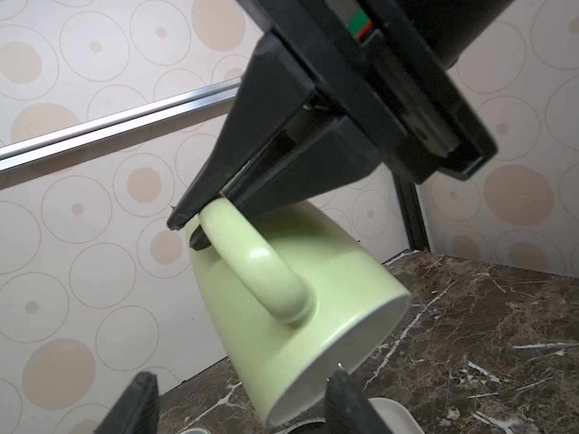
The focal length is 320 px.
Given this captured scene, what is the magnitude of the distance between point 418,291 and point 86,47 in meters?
0.68

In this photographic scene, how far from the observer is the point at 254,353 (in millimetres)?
117

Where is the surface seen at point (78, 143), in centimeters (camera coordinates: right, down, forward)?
(-32.6, -10.5, 45.2)

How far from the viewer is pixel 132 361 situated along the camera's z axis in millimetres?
540

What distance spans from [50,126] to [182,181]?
22.4 cm

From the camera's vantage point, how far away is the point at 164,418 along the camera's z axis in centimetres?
47.4

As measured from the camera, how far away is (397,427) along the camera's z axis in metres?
0.37

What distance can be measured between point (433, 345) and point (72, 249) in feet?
1.82

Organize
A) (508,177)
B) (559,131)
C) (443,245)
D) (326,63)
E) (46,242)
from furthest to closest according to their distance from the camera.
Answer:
(443,245), (508,177), (559,131), (46,242), (326,63)

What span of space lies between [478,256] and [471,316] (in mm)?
259

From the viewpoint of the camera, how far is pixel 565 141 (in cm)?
54.5

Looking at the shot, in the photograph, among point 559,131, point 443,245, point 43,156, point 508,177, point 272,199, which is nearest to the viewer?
point 272,199

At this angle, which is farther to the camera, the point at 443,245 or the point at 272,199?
the point at 443,245

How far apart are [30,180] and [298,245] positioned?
1.718ft

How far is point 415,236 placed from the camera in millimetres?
808

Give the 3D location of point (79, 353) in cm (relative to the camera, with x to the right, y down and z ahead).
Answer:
(-35.0, 21.2, 49.8)

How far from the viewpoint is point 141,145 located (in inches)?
20.86

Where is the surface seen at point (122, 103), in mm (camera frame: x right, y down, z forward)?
(-286, -181, 510)

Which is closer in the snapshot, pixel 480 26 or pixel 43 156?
pixel 480 26

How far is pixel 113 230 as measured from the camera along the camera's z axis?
51.5 centimetres

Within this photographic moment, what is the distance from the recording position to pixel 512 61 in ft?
1.83

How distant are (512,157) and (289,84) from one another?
25.16 inches

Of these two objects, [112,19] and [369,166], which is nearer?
[369,166]
